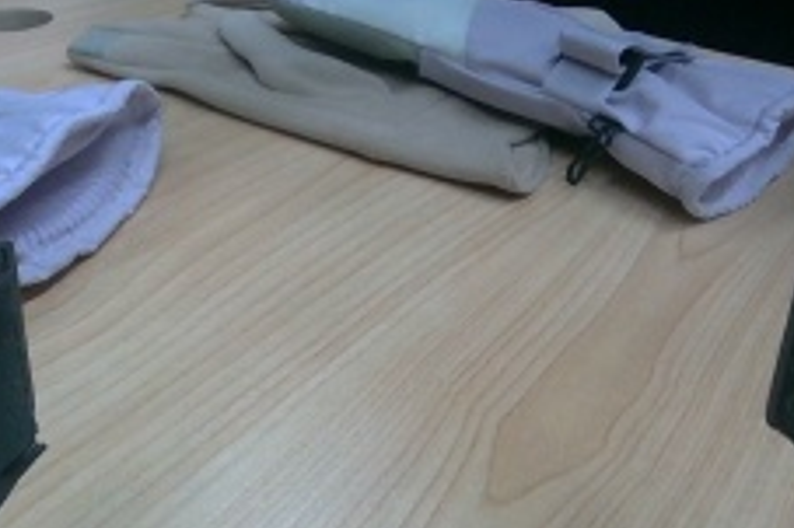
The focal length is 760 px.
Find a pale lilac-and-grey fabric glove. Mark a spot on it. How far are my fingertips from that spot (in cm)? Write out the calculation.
Where the fingertips would meet: pixel (393, 299), depth ≈ 11.4 cm
Pale lilac-and-grey fabric glove: pixel (701, 117), depth ≈ 26.4 cm
Ahead = object depth - fingertip depth = 26.4 - 11.4 = 15.0 cm
Right of the fingertips ≈ 12.0 cm
Down from the fingertips ≈ -5.4 cm
Total distance = √(ahead² + right² + down²) = √(15.0² + 12.0² + (-5.4)²) = 20.0 cm
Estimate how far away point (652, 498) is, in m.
0.17
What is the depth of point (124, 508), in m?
0.16
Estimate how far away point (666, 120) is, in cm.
26.5
